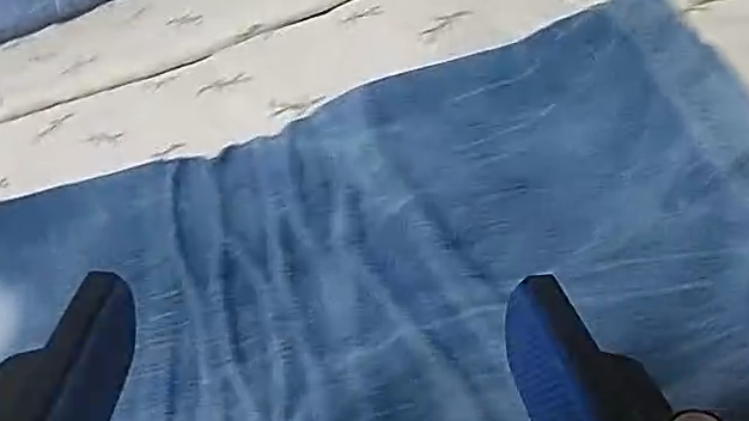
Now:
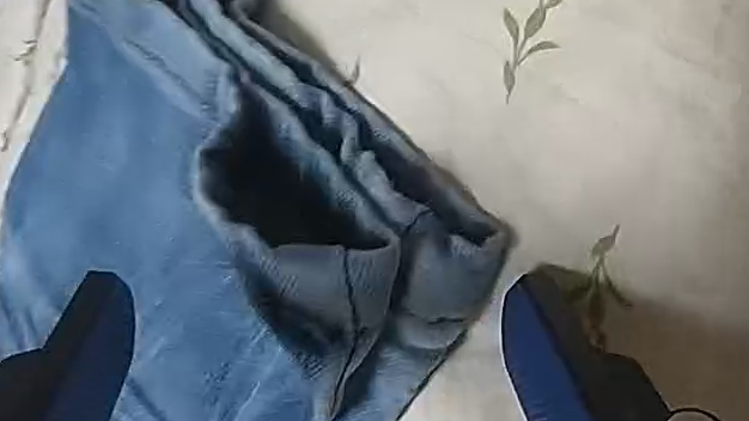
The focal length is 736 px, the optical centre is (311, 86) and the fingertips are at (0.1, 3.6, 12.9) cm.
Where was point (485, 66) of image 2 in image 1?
out of view
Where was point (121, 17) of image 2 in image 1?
[686, 63]
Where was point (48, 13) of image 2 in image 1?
out of view
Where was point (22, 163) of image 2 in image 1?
[399, 82]
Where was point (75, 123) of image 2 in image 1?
[513, 95]
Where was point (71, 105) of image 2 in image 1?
[514, 81]
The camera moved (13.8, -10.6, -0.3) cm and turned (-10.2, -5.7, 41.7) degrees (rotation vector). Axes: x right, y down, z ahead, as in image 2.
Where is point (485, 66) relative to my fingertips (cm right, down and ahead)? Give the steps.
In image 1: out of view, so can't triangulate
Depth by eye ≈ 13.4 cm
Right of the camera = (x − centre x) × depth / focal length = (485 − 311) × 13.4 / 736 = 3.2 cm
Down from the camera = (y − centre y) × depth / focal length = (66 − 86) × 13.4 / 736 = -0.4 cm
From the fingertips = (right, down, depth) − fingertips = (3.2, -0.4, 13.4) − (0.1, 3.6, 12.9) = (3.1, -4.0, 0.5) cm
Is that point where the fingertips would close? no
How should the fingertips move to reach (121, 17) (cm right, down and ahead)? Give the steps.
In image 1: (686, 63)
Lens distortion: large, but it has little effect on this depth
Without the rotation = (686, 63) rotated by (10.2, 5.7, -41.7) degrees = (627, -365)
Disparity in x = 627 − 121 = 506 px
Pixels from centre = 627 − 311 = 316 px
Depth = (focal length × move right − pixels from centre × move ahead) / disparity = (736 × 13.8 − 316 × (-0.3)) / 506 = (10156.8 − (-94.8)) / 506 = 10251.6 / 506 = 20.3 cm
Right of the camera ≈ -5.4 cm
Down from the camera ≈ -2.0 cm
From the fingertips = (right, down, depth) − fingertips = (-5.4, -2.0, 20.3) − (0.1, 3.6, 12.9) = (-5.5, -5.6, 7.4) cm
Is that point where the fingertips would close? no
